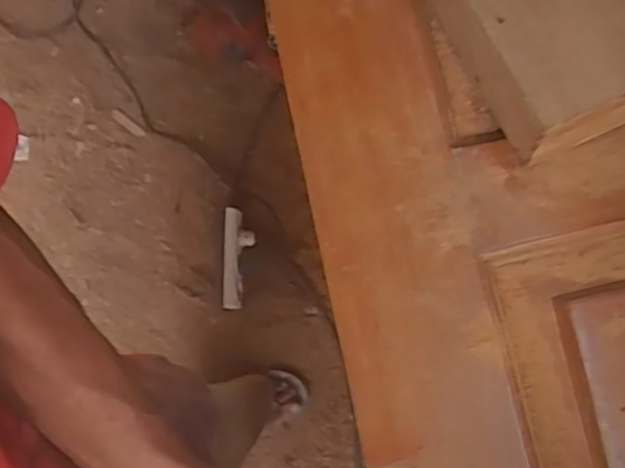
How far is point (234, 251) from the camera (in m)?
1.255
